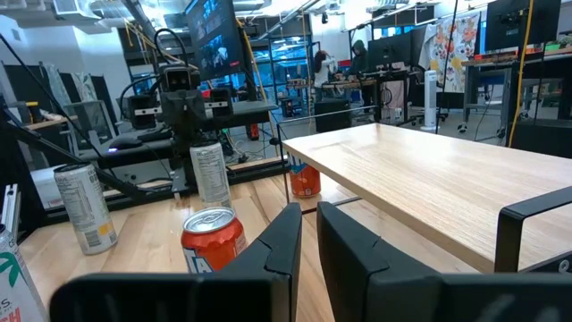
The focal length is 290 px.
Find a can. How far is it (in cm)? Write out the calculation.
Position in the image: (76, 175)
Edges: (71, 165), (102, 252)
Span in pixels = sqrt((102 - 71)**2 + (252 - 165)**2) = 92 px
Real span ~ 15.9 cm
Distance = focal length * real span / span in pixels = 290 * 15.9 / 92 = 50.1 cm
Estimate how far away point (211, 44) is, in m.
1.287
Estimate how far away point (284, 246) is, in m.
0.070
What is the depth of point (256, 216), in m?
0.569
